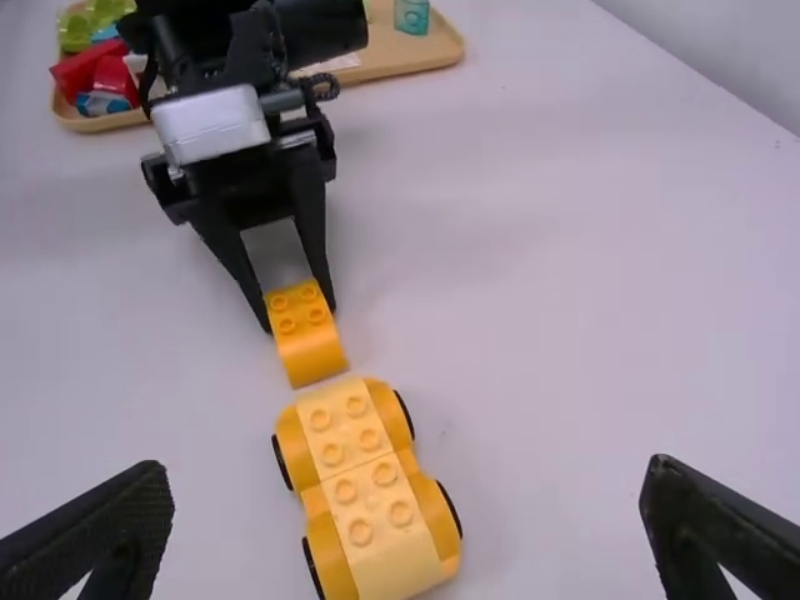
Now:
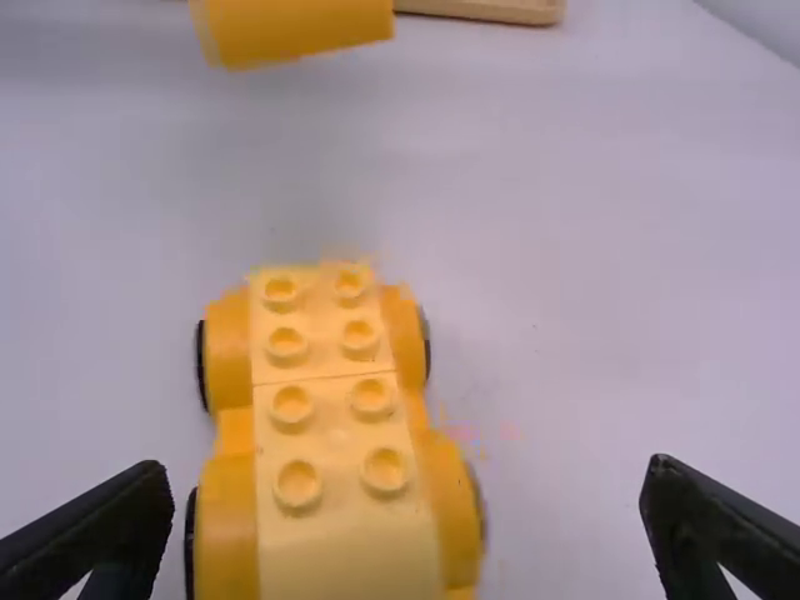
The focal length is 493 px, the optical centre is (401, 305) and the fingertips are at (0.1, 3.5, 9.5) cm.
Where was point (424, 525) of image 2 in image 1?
[424, 533]
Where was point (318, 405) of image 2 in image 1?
[357, 485]
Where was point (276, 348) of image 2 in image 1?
[327, 457]
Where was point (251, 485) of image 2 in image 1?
[336, 535]
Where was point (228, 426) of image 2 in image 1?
[308, 499]
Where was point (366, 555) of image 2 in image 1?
[400, 556]
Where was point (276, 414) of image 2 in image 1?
[338, 497]
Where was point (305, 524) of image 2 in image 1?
[368, 549]
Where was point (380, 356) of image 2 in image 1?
[383, 444]
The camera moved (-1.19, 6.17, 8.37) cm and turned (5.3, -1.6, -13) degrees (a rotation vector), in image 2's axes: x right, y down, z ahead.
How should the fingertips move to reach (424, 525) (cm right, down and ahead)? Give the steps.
Same point in image 1: (424, 533)
Lens distortion: small
Corrected for the turn = (424, 533) rotated by (-5.3, 1.6, 13) degrees = (379, 592)
Disparity in y = 592 - 525 = 67 px
Pixels from centre = 592 - 305 = 287 px
Depth = (focal length * move down - pixels from centre * move ahead) / disparity = (493 * 6.17 - 287 * 8.37) / 67 = (3041.81 - 2402.19) / 67 = 639.62 / 67 = 9.5 cm
Right of the camera = (x - centre x) * depth / focal length = (424 - 401) * 9.5 / 493 = 0.4 cm
Down from the camera = (y - centre y) * depth / focal length = (525 - 305) * 9.5 / 493 = 4.2 cm
From the fingertips = (right, down, depth) - fingertips = (0.4, 4.2, 9.5) - (0.1, 3.5, 9.5) = (0.3, 0.7, 0.0) cm
Would the fingertips close on that exact spot? yes
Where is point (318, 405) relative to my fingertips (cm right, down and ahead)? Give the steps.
Same point in image 1: (357, 485)
Lens distortion: small
Corrected for the turn = (357, 485) rotated by (-5.3, 1.6, 13) degrees = (323, 524)
Disparity in y = 524 - 405 = 119 px
Pixels from centre = 524 - 305 = 219 px
Depth = (focal length * move down - pixels from centre * move ahead) / disparity = (493 * 6.17 - 219 * 8.37) / 119 = (3041.81 - 1833.03) / 119 = 1208.78 / 119 = 10.2 cm
Right of the camera = (x - centre x) * depth / focal length = (318 - 401) * 10.2 / 493 = -1.7 cm
Down from the camera = (y - centre y) * depth / focal length = (405 - 305) * 10.2 / 493 = 2.1 cm
From the fingertips = (right, down, depth) - fingertips = (-1.7, 2.1, 10.2) - (0.1, 3.5, 9.5) = (-1.8, -1.4, 0.7) cm
Would the fingertips close on that exact spot? maybe
